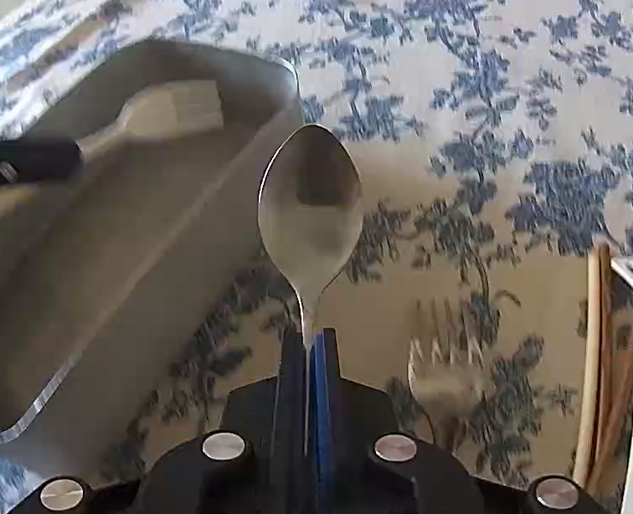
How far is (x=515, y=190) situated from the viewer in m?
0.24

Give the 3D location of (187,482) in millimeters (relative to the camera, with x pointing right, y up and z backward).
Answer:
(-19, -35, -72)

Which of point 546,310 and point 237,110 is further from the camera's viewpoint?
point 237,110

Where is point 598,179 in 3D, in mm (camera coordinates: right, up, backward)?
(147, 38, -239)

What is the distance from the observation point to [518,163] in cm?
24.9

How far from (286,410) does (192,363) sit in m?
0.12

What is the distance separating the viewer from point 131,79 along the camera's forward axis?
268mm

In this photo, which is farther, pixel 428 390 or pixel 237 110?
pixel 237 110

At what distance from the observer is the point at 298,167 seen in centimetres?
15.2

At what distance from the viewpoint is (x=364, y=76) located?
0.992ft

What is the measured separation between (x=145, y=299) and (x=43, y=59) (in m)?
0.32

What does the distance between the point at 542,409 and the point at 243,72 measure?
20.6cm

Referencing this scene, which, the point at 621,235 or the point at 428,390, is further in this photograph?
the point at 621,235

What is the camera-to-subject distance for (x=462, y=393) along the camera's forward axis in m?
0.19

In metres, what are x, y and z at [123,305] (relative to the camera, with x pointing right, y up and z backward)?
(-0.063, -0.016, -0.161)

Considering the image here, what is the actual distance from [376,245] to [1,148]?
0.16 metres

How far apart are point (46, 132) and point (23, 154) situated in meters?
0.08

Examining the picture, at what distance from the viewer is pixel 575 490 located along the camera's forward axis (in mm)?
68

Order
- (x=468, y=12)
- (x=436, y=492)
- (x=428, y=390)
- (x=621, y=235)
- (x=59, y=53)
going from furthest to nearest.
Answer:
(x=59, y=53)
(x=468, y=12)
(x=621, y=235)
(x=428, y=390)
(x=436, y=492)

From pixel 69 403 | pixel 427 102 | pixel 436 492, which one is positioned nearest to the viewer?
pixel 436 492

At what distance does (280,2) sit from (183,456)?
0.37 meters

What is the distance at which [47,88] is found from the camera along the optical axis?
340 millimetres

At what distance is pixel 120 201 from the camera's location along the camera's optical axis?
261 mm
